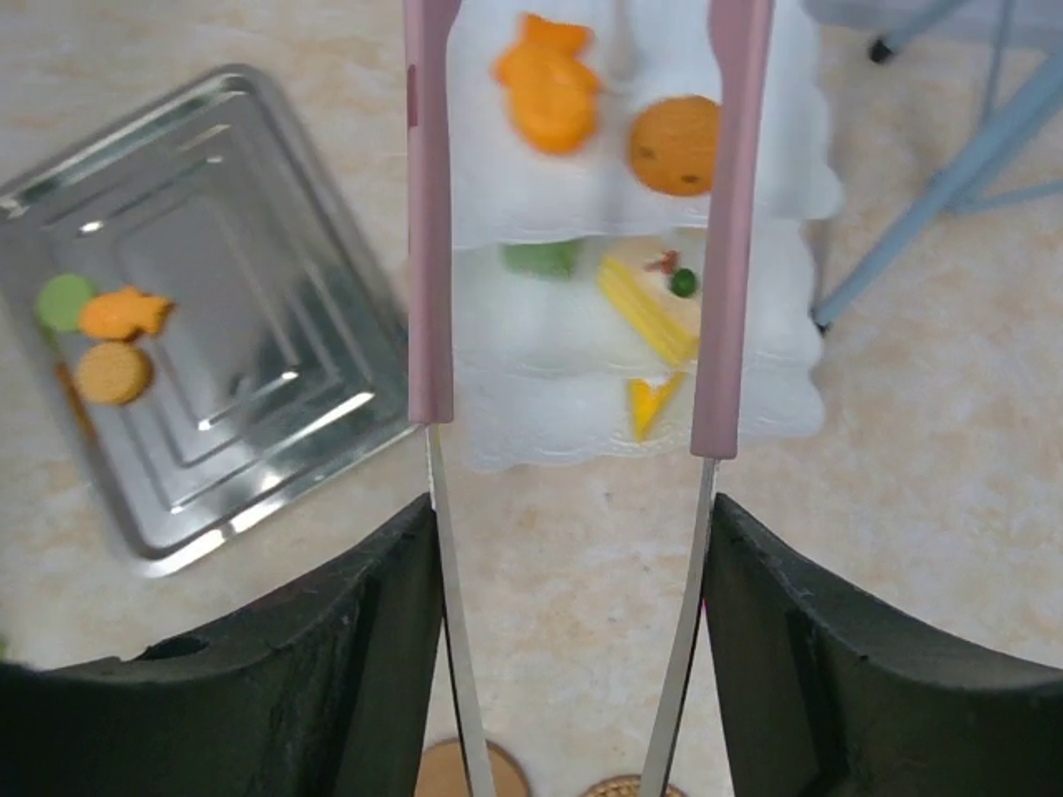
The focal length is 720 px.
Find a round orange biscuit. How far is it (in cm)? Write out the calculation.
Pixel: (112, 369)
Endpoints: (75, 373), (150, 373)
Span in the image = 150 − 75 = 75 px
Real span ≈ 5.7 cm
Depth = focal length × real span ÷ span in the image = 720 × 5.7 ÷ 75 = 54.7 cm
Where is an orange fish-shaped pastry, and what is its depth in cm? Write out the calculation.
Pixel: (552, 83)
Endpoints: (508, 92), (594, 73)
Span in the image = √((594 − 508)² + (92 − 73)²) = 88 px
Real span ≈ 3.3 cm
Depth = focal length × real span ÷ span in the image = 720 × 3.3 ÷ 88 = 27.0 cm
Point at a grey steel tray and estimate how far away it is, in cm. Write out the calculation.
Pixel: (186, 208)
Endpoints: (48, 400), (358, 231)
Span in the image = √((358 − 48)² + (400 − 231)²) = 353 px
Real span ≈ 26.7 cm
Depth = focal length × real span ÷ span in the image = 720 × 26.7 ÷ 353 = 54.5 cm
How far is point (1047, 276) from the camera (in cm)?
51.7
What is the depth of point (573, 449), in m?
0.496
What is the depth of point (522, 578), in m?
0.495
